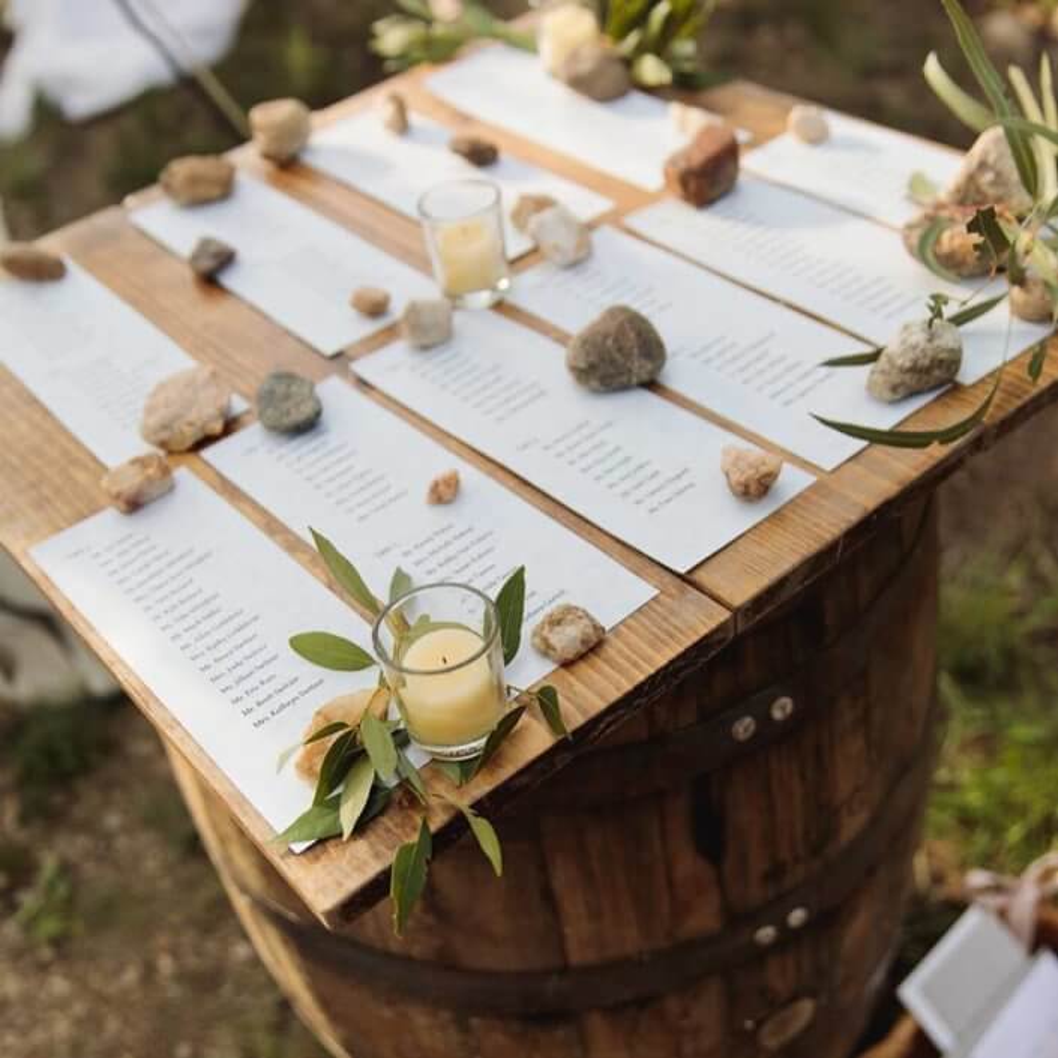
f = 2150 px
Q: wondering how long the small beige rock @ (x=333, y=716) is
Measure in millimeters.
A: 49
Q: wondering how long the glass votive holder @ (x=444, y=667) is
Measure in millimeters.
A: 73
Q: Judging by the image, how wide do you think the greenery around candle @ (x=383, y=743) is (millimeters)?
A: 142
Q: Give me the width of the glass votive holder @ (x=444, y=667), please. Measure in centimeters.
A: 4.8
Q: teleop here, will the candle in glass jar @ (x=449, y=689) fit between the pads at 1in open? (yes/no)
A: no
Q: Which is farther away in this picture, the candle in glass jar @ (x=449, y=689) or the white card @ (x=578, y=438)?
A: white card
